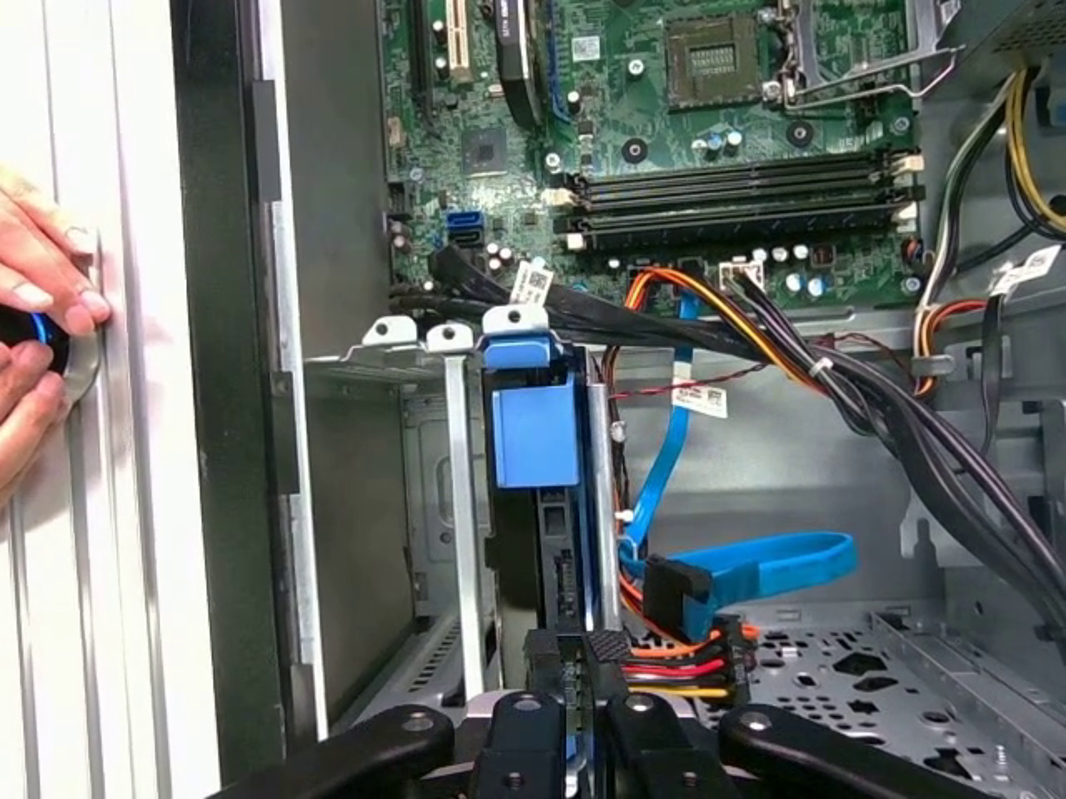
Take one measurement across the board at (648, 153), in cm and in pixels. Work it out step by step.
Real size ≈ 20.5 cm
Edges: (388, 153), (825, 153)
Apparent size = 825 − 388 = 437 px
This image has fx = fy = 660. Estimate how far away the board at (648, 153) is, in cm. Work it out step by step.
Depth = focal length × real size / apparent size = 660 × 20.5 / 437 = 31.0 cm
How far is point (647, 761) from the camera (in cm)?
9.0
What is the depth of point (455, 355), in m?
0.179
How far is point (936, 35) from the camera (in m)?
0.270
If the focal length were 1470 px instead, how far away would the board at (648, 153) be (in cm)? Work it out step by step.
Depth = focal length × real size / apparent size = 1470 × 20.5 / 437 = 69.0 cm
